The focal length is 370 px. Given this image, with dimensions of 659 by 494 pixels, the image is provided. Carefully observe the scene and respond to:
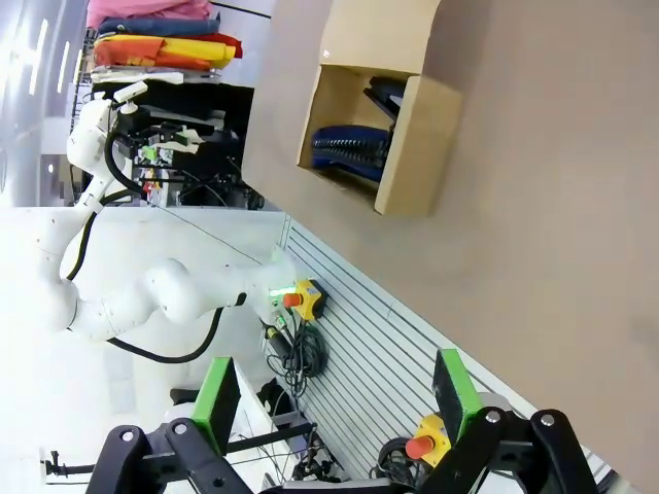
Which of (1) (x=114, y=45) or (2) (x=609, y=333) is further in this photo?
(1) (x=114, y=45)

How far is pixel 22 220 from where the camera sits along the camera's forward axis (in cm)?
141.9

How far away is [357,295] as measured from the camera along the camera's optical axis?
854 millimetres

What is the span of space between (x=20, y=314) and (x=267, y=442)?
174.6 centimetres

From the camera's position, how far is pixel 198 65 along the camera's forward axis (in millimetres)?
1681

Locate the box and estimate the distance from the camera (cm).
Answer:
(417, 144), 43.8 cm

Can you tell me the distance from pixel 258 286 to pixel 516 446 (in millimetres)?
953

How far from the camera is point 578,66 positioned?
0.306 meters

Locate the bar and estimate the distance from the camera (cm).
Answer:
(388, 98), 52.3 cm

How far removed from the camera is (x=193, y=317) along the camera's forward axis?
869mm

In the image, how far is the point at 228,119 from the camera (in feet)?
6.614

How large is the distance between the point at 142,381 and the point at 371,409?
1.904 metres

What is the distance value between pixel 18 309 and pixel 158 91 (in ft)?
4.643

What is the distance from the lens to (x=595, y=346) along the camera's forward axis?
0.310 meters

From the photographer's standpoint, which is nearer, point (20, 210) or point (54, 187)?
point (20, 210)

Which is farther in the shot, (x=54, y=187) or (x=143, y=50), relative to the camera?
(x=54, y=187)

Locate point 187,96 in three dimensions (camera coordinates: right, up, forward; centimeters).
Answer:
(-77.6, 86.1, 180.8)

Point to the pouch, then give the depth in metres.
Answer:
[352,151], 0.482 metres

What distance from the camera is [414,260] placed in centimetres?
53.0

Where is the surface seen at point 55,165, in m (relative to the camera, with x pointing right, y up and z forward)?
(-4.820, 1.562, 5.152)
